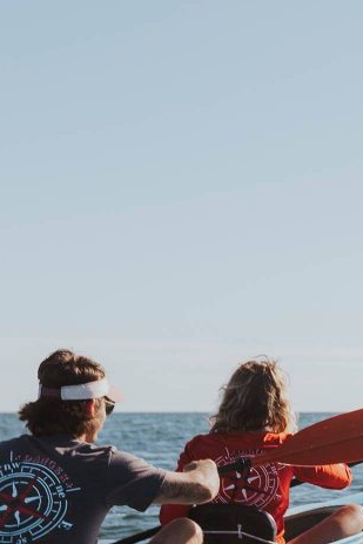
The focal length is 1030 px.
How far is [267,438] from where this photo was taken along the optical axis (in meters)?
5.67

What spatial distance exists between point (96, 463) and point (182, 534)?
1.23 m

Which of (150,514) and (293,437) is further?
(150,514)

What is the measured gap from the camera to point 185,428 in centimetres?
4176

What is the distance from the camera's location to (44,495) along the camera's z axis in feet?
14.2

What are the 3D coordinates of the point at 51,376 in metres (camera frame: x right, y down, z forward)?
(-0.57, 0.46, 4.48)

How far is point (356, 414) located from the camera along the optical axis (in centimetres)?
668

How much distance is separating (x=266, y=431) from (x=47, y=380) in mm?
1670

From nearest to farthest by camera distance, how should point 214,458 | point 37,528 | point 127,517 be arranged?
point 37,528
point 214,458
point 127,517

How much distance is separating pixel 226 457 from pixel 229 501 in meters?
0.32

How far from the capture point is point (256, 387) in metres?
5.77

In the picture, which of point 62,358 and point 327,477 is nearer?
point 62,358

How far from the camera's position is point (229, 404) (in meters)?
5.79

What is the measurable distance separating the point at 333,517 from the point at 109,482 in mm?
2948

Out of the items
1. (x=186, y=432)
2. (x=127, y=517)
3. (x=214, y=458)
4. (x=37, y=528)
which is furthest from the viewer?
(x=186, y=432)

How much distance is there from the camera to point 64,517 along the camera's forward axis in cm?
439

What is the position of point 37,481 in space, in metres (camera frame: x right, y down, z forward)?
(-0.61, 0.89, 4.33)

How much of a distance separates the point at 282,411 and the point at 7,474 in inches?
77.0

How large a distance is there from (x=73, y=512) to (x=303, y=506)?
416cm

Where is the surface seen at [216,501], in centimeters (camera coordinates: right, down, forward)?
(20, 129, 577)

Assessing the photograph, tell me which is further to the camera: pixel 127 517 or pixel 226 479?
pixel 127 517

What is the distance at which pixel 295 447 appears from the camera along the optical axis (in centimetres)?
564

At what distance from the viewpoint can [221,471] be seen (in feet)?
18.2
